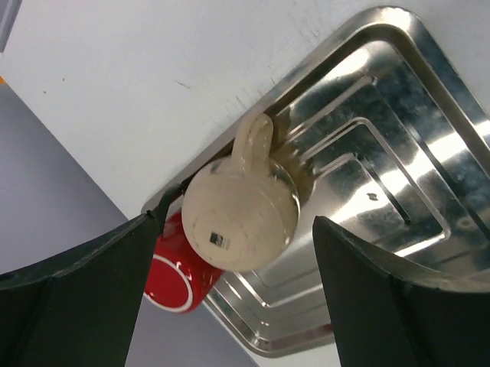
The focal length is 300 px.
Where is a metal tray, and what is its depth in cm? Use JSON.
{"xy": [375, 115], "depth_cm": 24.2}
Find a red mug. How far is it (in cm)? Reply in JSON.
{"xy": [181, 278], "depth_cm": 27.4}
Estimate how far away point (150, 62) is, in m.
0.297
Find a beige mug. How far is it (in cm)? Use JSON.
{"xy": [240, 206], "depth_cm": 22.2}
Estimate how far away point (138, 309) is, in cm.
12.6
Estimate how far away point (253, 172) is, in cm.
23.4
